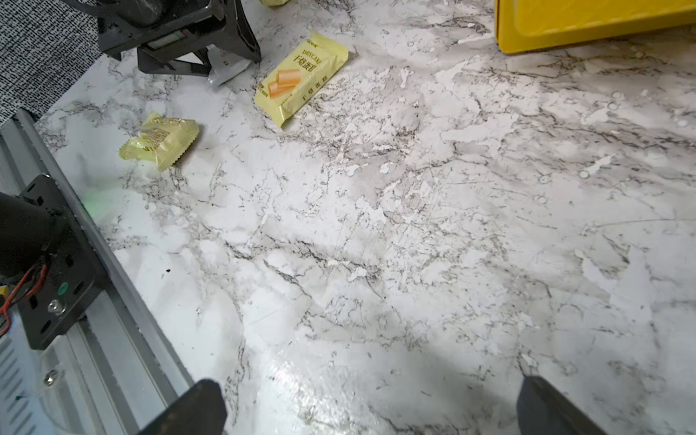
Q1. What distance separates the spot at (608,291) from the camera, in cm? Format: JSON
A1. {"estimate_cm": 14.4}

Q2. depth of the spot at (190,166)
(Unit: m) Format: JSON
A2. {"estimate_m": 0.307}

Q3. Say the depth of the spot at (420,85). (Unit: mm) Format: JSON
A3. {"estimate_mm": 245}

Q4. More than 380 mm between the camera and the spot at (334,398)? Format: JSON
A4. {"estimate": false}

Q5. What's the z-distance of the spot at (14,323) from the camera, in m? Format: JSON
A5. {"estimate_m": 0.296}

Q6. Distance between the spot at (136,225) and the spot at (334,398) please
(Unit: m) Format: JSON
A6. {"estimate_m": 0.239}

